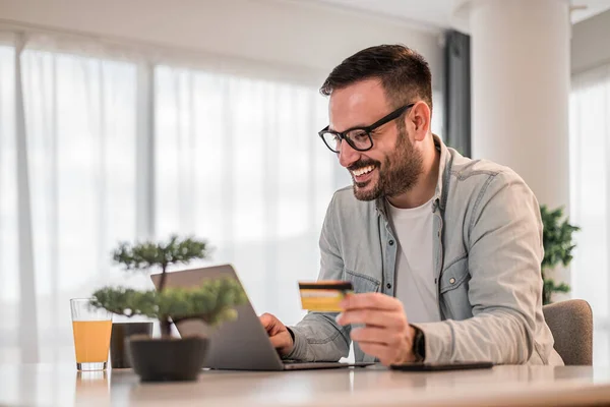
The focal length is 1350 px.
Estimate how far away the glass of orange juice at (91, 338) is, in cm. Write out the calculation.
Edge pixels: (89, 298), (89, 370)
Real size ~ 11.3 cm
Size in the image = 370 - 298 = 72 px
Depth = focal length * real size / size in the image = 1350 * 11.3 / 72 = 211.9 cm
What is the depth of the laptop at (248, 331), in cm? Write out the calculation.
Edge pixels: (167, 273), (370, 365)
Real size ~ 34.5 cm
Size in the image = sqrt((370 - 167)**2 + (365 - 273)**2) = 223 px
Depth = focal length * real size / size in the image = 1350 * 34.5 / 223 = 208.9 cm
